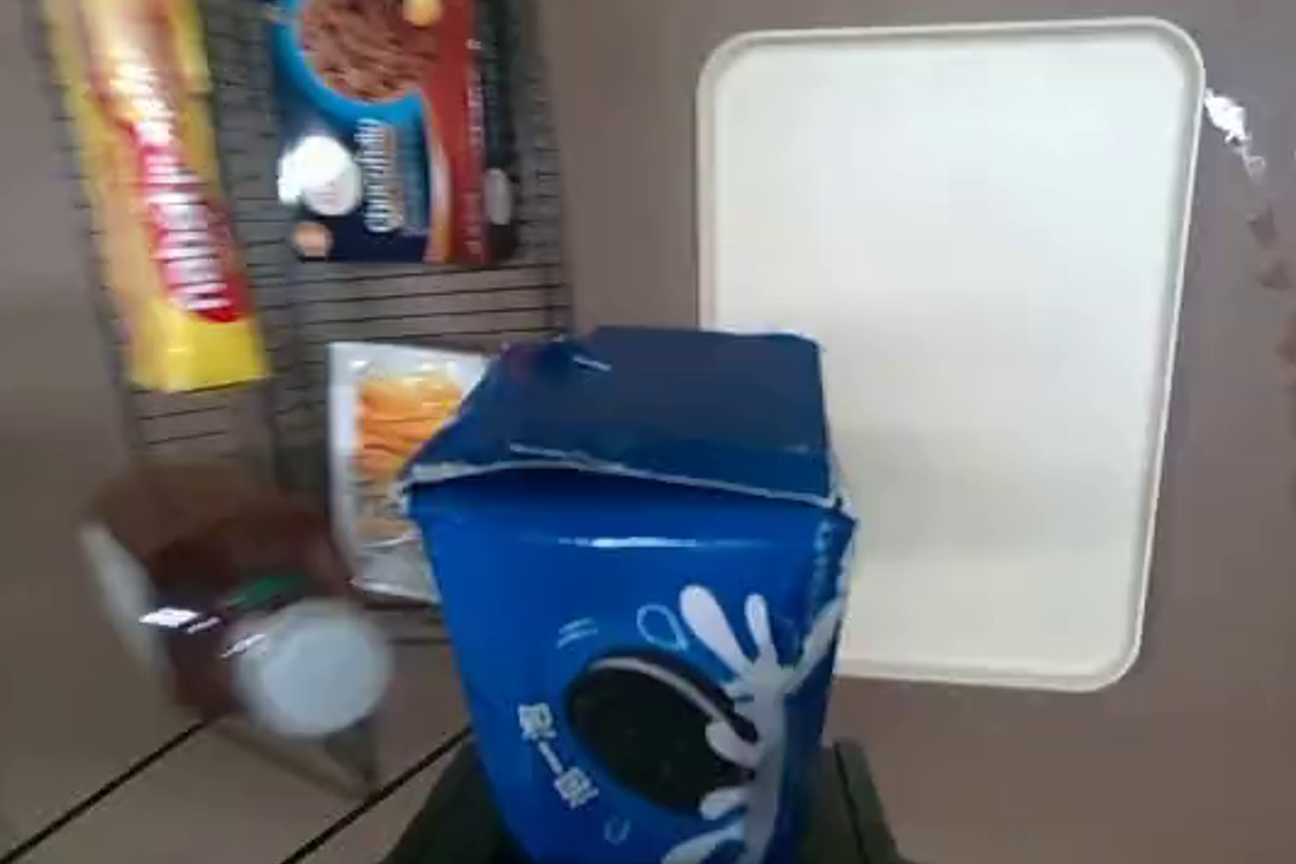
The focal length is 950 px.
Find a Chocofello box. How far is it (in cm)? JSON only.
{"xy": [386, 45], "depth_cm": 49.3}
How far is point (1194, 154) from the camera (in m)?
0.49
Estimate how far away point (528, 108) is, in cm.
54.9
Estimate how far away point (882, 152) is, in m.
0.52
